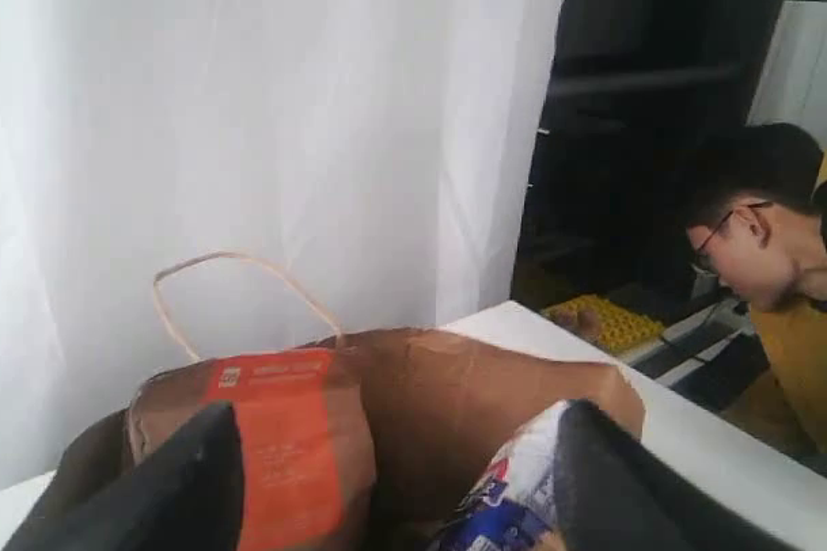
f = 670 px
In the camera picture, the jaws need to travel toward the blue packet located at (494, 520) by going down.
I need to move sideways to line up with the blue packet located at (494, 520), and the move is four centimetres to the right.
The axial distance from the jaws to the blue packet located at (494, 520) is twelve centimetres.
